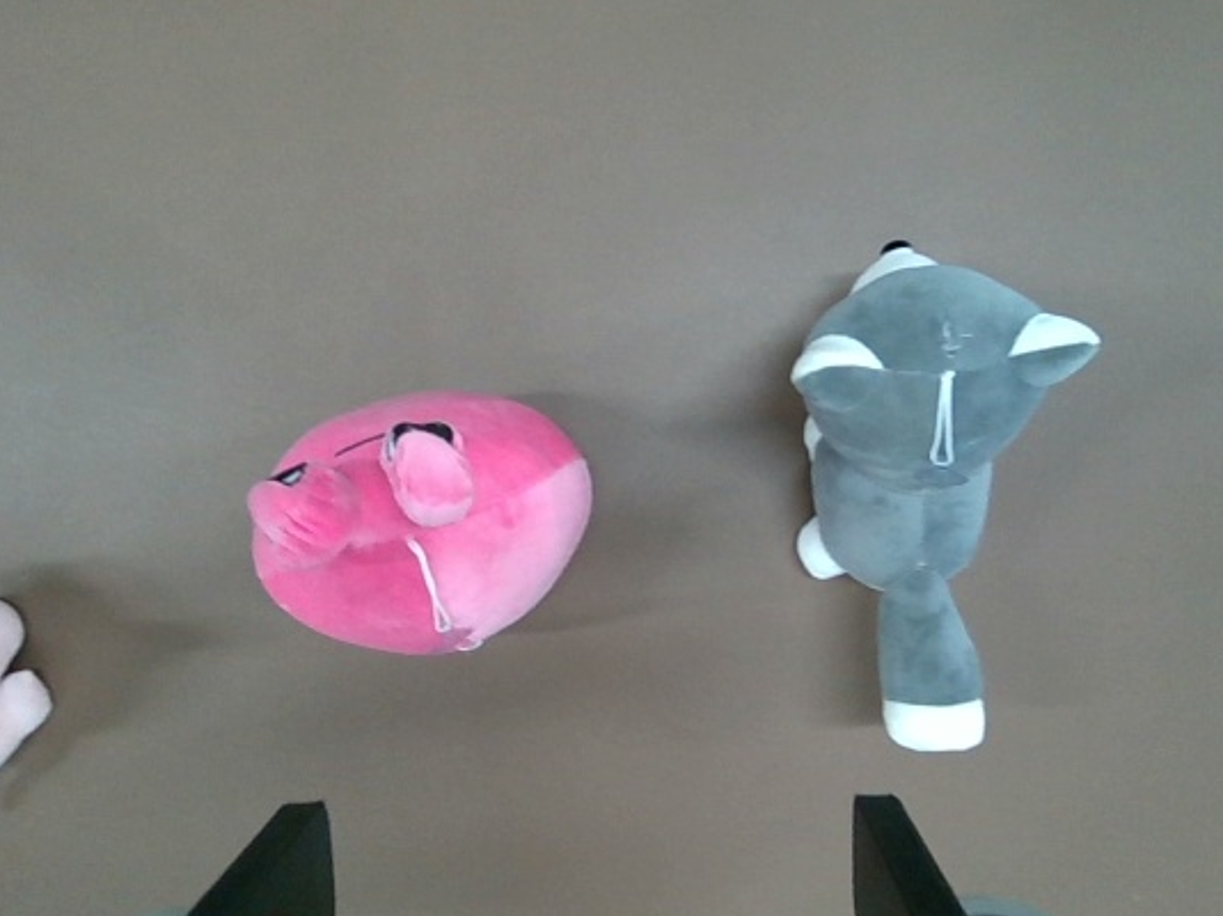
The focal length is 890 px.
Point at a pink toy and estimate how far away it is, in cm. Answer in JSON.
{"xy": [424, 516], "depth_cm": 39.2}
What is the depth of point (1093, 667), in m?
0.575
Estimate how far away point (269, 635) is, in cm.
59.3
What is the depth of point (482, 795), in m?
0.599
